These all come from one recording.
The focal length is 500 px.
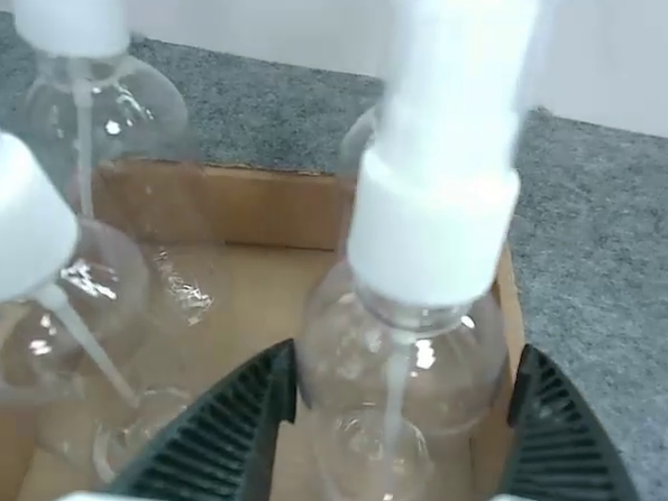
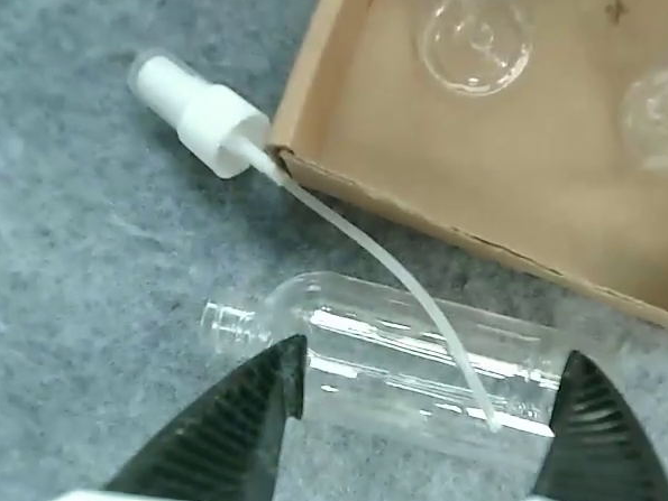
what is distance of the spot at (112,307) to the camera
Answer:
16.7 centimeters
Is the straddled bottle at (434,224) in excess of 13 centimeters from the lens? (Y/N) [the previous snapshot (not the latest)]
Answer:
N
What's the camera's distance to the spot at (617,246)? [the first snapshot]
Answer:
22.5 centimeters
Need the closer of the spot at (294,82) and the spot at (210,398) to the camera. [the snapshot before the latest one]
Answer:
The spot at (210,398)
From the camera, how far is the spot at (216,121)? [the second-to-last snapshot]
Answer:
27.0 centimeters
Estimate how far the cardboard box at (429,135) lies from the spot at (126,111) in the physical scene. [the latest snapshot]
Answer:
10.0 centimeters
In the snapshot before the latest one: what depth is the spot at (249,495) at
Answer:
8.3 centimeters
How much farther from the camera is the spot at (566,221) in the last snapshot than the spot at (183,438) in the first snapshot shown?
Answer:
7.7 centimeters
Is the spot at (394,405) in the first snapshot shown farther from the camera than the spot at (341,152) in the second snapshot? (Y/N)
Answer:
N
